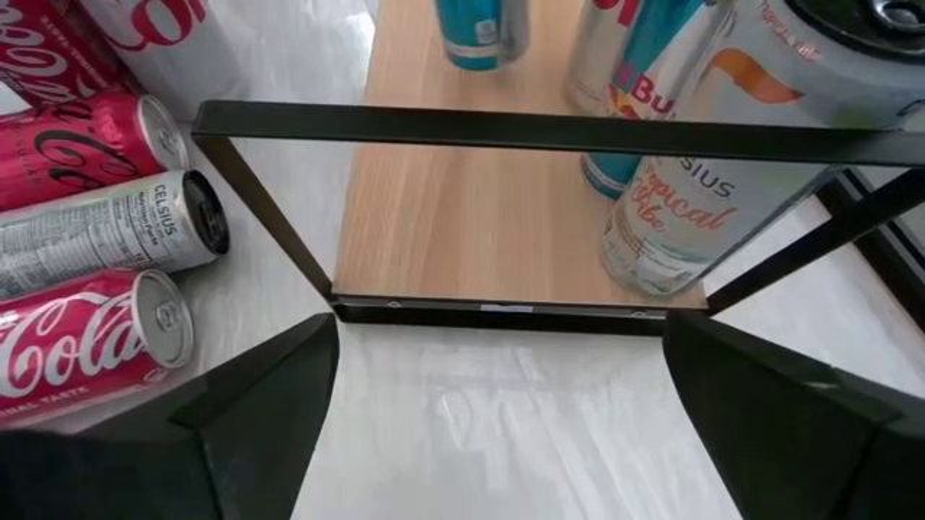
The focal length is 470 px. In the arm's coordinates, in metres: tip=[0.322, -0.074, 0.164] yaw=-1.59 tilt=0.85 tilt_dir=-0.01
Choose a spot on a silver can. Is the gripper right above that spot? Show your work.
Silver can: at (146, 223)
Going straight down, the gripper lands at: (483, 441)
Error right in the image ≈ -0.181 m
Error up in the image ≈ 0.103 m
Image right, in the arm's axes = (cos(yaw), sin(yaw)) = (cos(-1.59), sin(-1.59)) = (-0.019, -1.000)
Image up, in the arm's axes = (-sin(yaw), cos(yaw)) = (1.000, -0.019)
Move = error right × image right + error up × image up = -0.181 × (-0.019, -1.000) + 0.103 × (1.000, -0.019) = (0.106, 0.179) m
New position = tip + move = (0.322, -0.074) + (0.106, 0.179) = (0.428, 0.105) m
Distance to move = √(0.106² + 0.179²) = 0.208 m
Lined up (within 0.02 m)? 0.208 ≥ 0.02, so no
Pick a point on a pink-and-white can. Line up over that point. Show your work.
Pink-and-white can: at (97, 332)
Going straight down, the gripper lands at: (483, 441)
Error right in the image ≈ -0.180 m
Error up in the image ≈ 0.038 m
Image right, in the arm's axes = (cos(yaw), sin(yaw)) = (cos(-1.59), sin(-1.59)) = (-0.019, -1.000)
Image up, in the arm's axes = (-sin(yaw), cos(yaw)) = (1.000, -0.019)
Move = error right × image right + error up × image up = -0.180 × (-0.019, -1.000) + 0.038 × (1.000, -0.019) = (0.041, 0.179) m
New position = tip + move = (0.322, -0.074) + (0.041, 0.179) = (0.363, 0.105) m
Distance to move = √(0.041² + 0.179²) = 0.184 m
Lined up already (within 0.02 m)? 0.184 ≥ 0.02, so no
